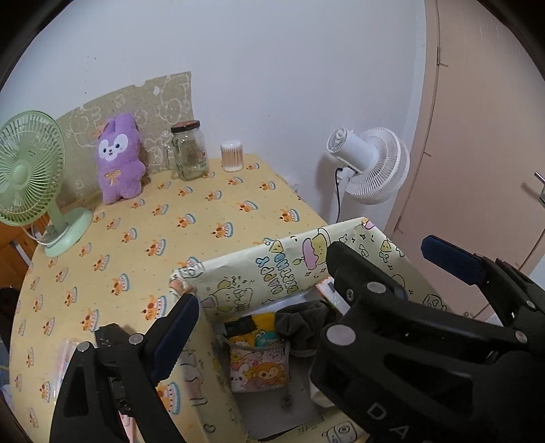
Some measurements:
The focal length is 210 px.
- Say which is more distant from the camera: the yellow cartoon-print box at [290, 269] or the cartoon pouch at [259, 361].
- the yellow cartoon-print box
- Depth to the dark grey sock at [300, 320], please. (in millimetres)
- about 159 millimetres
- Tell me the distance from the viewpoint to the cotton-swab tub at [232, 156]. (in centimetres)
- about 47.8 centimetres
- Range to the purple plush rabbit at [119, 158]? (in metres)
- about 0.361 metres
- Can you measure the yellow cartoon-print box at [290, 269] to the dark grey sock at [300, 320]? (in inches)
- about 2.0 inches
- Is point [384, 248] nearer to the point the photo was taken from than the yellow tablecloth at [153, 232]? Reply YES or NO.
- YES
